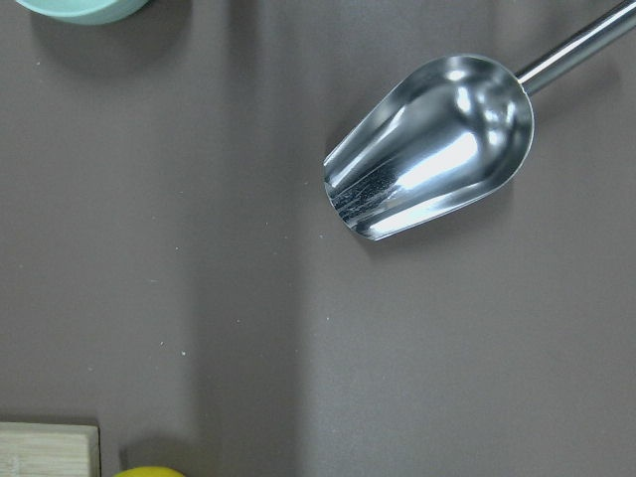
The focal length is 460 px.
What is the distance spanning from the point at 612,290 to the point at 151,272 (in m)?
0.346

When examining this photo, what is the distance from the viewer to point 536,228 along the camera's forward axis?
0.334m

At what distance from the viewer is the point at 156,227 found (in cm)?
36.2

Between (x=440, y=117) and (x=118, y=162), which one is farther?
(x=118, y=162)

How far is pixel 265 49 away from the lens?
35.1 centimetres

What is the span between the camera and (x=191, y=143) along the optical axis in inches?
14.10

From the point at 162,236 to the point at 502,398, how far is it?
0.939 ft

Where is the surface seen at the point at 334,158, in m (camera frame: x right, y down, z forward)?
(0.011, -0.056, 0.330)

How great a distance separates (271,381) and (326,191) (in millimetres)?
152

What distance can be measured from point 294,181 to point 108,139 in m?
0.153

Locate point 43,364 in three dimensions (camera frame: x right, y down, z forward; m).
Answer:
(-0.225, 0.104, 0.374)

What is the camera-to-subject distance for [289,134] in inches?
13.81

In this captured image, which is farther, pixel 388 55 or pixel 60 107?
pixel 60 107

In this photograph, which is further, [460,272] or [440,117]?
[460,272]

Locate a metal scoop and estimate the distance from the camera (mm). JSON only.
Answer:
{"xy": [433, 144], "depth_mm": 317}

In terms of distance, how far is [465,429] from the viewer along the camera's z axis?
0.342m

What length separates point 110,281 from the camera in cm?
36.7

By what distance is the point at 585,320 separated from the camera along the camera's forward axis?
1.090 ft
